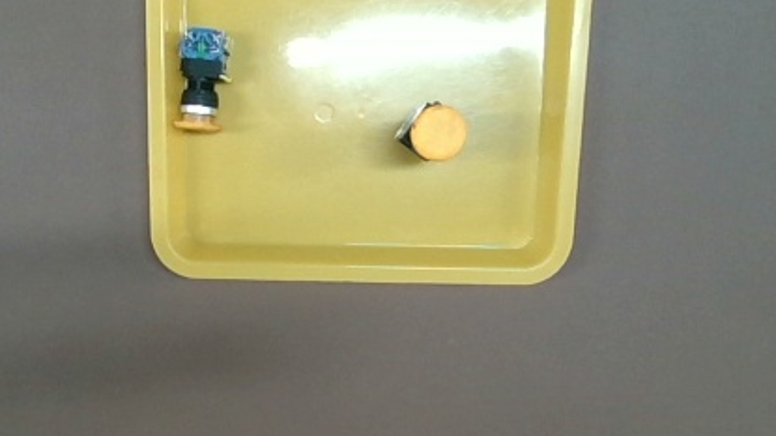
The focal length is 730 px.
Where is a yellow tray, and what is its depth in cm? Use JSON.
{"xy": [354, 29], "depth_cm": 56.9}
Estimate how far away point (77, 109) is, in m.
0.592
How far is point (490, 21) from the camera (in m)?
0.562
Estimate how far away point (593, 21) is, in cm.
55.5
